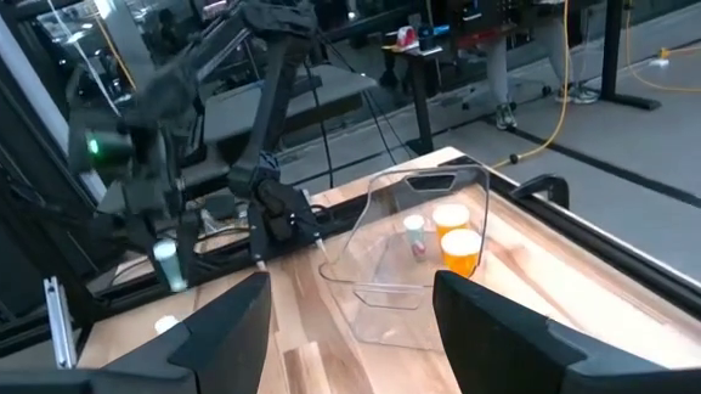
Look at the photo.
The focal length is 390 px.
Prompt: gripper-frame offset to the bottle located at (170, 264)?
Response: left by 19.5 centimeters, down by 16.6 centimeters, forward by 33.2 centimeters

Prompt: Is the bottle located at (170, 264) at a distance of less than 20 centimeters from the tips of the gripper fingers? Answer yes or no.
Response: no

